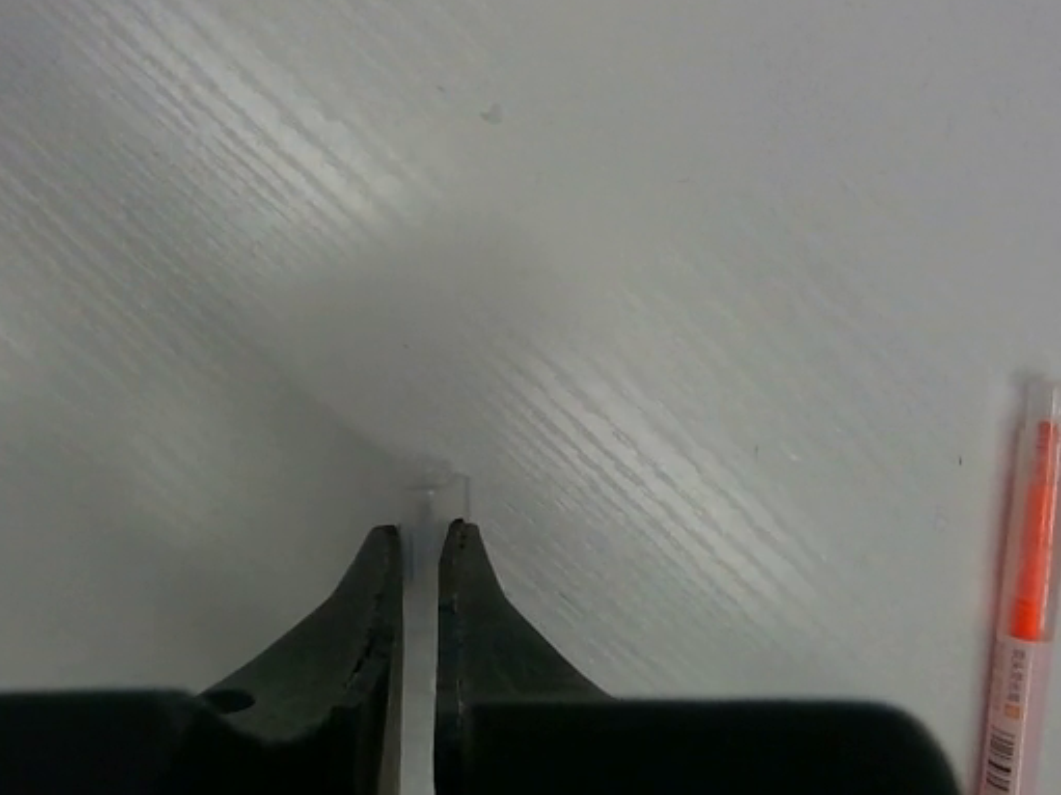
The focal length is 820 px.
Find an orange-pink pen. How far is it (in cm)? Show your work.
Pixel: (1032, 555)
Endpoints: (996, 647), (1047, 653)
Size in pixels = sqrt((1047 - 996)**2 + (653 - 647)**2) = 51 px
Real size ~ 1.1 cm
Distance from the camera = focal length * real size / size in pixels = 820 * 1.1 / 51 = 17.7 cm
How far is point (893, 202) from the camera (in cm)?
15.5
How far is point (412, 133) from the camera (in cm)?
14.2
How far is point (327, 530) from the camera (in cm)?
15.4
